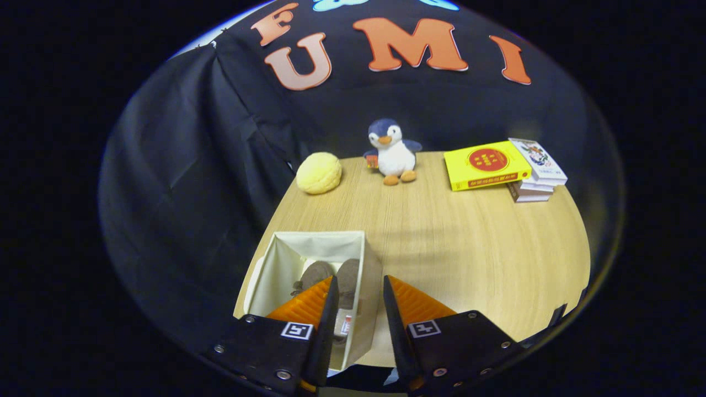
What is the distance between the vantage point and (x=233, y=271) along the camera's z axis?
0.745 metres

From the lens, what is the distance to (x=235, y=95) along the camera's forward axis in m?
0.618

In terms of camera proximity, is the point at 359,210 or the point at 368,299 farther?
the point at 359,210

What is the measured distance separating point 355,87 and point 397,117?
22.4cm

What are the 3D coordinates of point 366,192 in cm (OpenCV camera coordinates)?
(2.4, -5.2, 59.6)

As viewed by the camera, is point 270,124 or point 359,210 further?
point 270,124

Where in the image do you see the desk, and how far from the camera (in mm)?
[452, 248], 389 mm

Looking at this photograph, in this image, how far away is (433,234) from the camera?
0.430 metres

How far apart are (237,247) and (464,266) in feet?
3.377

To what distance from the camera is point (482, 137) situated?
0.564 m

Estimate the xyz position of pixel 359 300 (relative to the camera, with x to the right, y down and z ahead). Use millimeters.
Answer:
(0, 149, 219)

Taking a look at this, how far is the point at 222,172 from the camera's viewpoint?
73.8 centimetres

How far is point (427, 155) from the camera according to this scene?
64.3cm

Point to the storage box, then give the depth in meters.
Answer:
[287, 259], 0.375 meters

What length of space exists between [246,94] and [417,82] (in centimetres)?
84.7

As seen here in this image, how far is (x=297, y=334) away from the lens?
0.200 feet

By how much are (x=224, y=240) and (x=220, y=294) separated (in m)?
0.345

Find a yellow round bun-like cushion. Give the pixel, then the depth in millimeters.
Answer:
[319, 173], 582 millimeters

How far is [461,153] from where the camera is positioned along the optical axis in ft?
1.730

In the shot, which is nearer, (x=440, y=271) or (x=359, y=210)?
(x=440, y=271)

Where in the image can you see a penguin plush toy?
(392,151)
